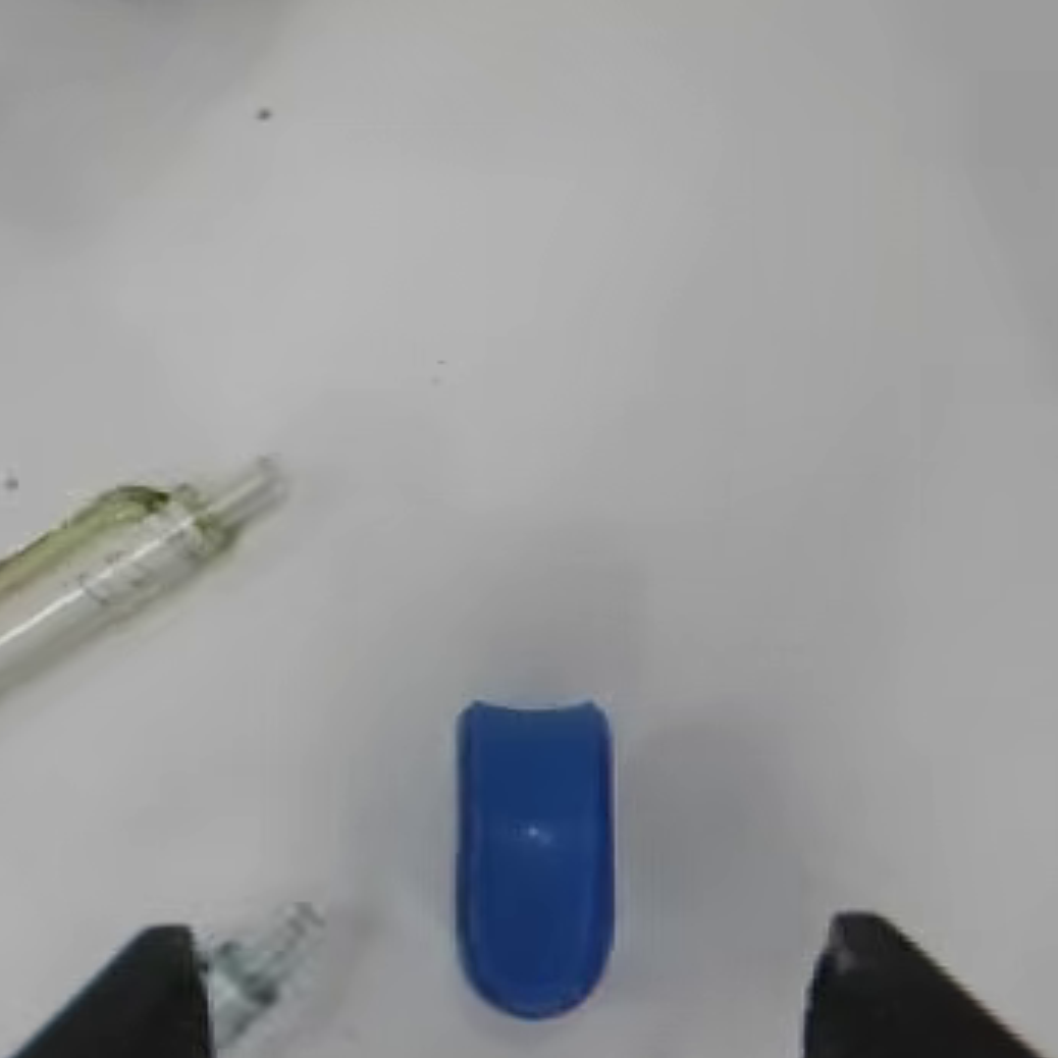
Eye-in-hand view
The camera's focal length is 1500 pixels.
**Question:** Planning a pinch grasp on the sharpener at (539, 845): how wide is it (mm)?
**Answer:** 19 millimeters.

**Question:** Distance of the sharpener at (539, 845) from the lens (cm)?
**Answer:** 18.2 centimeters.

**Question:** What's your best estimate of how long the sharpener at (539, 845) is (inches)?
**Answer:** 1.5 inches.

